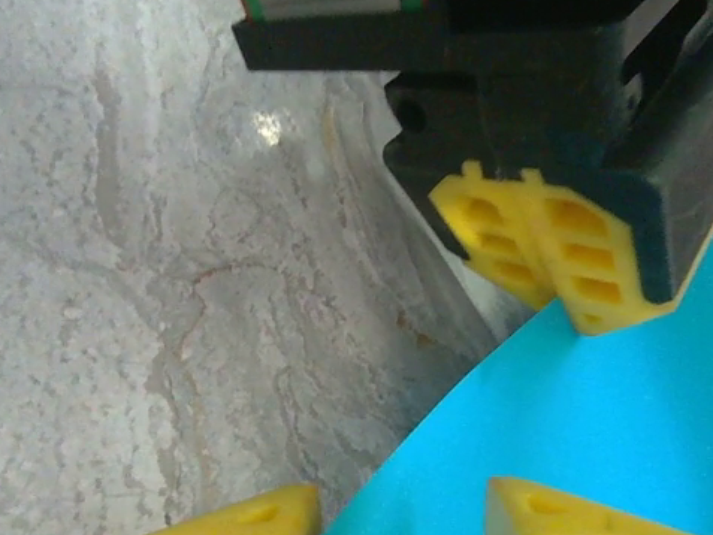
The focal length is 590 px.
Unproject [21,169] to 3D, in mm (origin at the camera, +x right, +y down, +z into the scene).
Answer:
(-73, -21, 133)

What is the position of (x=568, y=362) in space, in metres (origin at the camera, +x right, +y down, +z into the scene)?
(0.051, 0.023, 0.136)

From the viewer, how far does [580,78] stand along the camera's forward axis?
72mm

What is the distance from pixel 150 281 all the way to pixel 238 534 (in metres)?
0.074

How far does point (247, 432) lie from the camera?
0.128 meters

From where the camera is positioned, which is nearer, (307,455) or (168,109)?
(307,455)

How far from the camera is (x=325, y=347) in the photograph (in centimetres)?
14.2

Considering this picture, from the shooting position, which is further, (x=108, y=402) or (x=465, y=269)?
(x=465, y=269)

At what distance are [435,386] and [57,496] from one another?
8.6cm

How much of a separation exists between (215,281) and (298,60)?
0.058m

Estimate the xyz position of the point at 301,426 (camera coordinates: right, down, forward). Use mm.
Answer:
(-12, 36, 133)

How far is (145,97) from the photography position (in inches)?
5.96

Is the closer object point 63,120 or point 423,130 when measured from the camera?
point 423,130

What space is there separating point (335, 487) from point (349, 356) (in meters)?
0.031

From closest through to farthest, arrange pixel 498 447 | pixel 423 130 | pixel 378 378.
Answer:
1. pixel 423 130
2. pixel 498 447
3. pixel 378 378

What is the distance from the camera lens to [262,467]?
0.413 feet

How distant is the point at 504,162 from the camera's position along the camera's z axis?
0.297ft

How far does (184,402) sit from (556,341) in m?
0.084

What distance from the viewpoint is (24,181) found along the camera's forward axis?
13.2cm

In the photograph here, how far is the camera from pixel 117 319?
0.128m

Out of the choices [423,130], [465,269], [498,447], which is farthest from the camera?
[465,269]

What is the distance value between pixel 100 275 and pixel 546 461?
107mm

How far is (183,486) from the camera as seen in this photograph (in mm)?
119
